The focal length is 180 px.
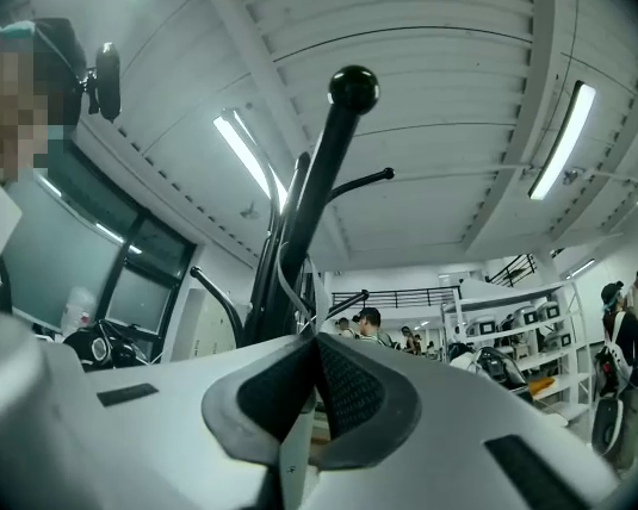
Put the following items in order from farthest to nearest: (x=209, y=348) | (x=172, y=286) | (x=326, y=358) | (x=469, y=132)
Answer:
(x=172, y=286)
(x=209, y=348)
(x=469, y=132)
(x=326, y=358)

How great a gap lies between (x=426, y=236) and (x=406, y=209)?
2.327 feet

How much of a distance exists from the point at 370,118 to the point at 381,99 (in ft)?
0.530

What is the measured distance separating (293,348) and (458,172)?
78.95 inches

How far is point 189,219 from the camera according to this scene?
2.176 m

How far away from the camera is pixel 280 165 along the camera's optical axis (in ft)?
5.095

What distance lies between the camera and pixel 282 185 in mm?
1333

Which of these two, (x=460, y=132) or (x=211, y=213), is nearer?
(x=460, y=132)

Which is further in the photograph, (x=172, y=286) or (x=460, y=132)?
(x=172, y=286)

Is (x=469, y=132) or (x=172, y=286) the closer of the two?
(x=469, y=132)

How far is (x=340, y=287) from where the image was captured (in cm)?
430.0

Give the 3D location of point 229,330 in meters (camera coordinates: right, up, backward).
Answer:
(-1.238, -1.068, -2.265)

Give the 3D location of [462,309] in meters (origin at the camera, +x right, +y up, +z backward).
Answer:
(1.661, -0.649, -1.744)

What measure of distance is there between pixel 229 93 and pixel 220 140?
0.460m

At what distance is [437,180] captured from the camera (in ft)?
4.869

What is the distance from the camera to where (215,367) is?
6.5 cm

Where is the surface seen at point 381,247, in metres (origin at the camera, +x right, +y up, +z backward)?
(0.954, 0.114, -2.682)

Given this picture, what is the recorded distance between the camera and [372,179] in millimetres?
276

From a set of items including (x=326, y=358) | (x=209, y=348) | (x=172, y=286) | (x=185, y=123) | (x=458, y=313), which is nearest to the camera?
(x=326, y=358)

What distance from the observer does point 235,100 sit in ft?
3.320

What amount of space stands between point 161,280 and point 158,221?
2.869 feet

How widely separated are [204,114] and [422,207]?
235.3 cm

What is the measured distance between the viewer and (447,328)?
77.60 inches
